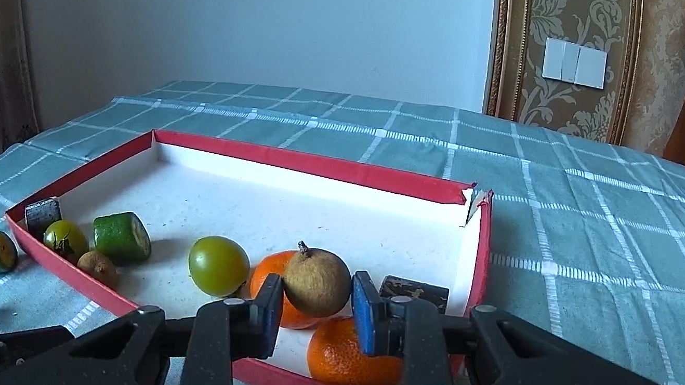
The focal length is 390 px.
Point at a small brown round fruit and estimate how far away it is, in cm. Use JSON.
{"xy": [316, 276], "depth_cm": 13.5}
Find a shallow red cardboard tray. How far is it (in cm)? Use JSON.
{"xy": [262, 375], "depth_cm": 14.8}
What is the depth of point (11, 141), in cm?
89.6
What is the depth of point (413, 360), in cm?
6.7
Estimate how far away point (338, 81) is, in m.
0.85
